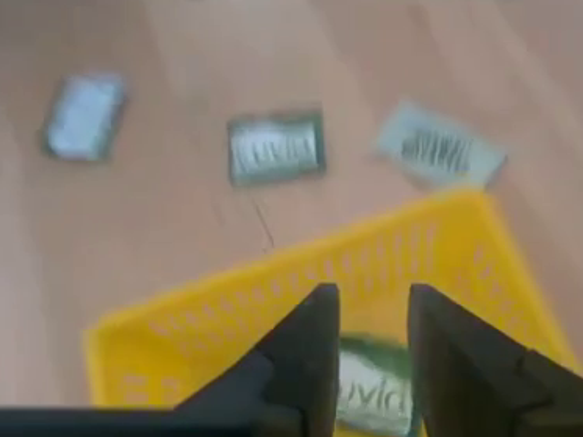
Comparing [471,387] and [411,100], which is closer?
[471,387]

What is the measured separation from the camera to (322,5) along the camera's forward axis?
30.3 centimetres

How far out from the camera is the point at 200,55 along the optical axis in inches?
11.91

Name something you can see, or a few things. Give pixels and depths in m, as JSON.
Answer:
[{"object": "packet", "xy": [368, 392], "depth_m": 0.197}, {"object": "tray", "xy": [168, 342], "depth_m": 0.201}]

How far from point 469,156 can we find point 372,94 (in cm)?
6.3

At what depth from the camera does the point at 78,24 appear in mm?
329

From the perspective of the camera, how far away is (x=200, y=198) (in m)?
0.262

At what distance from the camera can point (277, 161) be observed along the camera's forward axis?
0.263m

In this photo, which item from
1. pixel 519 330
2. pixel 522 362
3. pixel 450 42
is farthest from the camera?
pixel 450 42

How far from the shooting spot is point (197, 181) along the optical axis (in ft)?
0.876

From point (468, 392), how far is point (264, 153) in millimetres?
206

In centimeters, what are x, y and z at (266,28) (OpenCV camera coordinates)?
(-1.4, -11.2, 30.2)

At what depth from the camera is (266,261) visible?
0.591ft

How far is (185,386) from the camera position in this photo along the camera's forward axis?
0.215 m

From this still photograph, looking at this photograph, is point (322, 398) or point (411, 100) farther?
point (411, 100)

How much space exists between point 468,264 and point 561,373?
5.25 inches

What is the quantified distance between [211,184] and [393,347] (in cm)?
12.4

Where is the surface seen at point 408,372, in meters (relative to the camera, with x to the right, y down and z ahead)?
(0.048, 0.062, 0.200)
